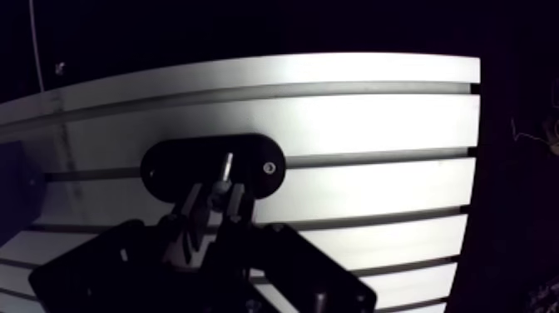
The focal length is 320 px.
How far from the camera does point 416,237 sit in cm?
24.0

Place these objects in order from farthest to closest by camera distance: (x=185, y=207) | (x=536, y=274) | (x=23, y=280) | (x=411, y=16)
(x=536, y=274) > (x=23, y=280) > (x=411, y=16) > (x=185, y=207)

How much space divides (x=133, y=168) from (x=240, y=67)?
0.371ft

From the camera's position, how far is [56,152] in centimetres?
22.2

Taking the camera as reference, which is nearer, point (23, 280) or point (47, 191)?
point (47, 191)

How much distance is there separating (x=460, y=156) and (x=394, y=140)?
0.064m

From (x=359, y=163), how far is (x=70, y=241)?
26.4 cm

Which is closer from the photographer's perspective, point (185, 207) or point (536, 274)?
point (185, 207)

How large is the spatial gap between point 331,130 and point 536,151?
4.839 ft

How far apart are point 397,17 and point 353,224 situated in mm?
157

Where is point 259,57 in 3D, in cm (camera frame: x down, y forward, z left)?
(-7.1, 20.1, 1.1)

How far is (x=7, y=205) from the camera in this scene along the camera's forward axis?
0.641ft

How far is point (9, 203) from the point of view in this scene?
7.78 inches

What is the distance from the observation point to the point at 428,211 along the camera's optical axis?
23.9cm

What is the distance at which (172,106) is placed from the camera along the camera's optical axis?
0.211 metres

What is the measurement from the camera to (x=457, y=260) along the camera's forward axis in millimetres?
250

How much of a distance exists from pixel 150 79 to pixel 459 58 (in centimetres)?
22.4

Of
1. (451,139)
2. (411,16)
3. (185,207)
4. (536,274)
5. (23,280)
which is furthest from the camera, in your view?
(536,274)

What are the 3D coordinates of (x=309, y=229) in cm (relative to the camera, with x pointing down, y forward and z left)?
(4.9, 24.0, -2.6)

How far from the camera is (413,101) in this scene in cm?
20.8

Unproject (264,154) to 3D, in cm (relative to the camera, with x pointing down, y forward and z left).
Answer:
(-0.7, 21.0, 0.7)

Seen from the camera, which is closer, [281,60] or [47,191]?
[281,60]

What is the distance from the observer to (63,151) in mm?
221
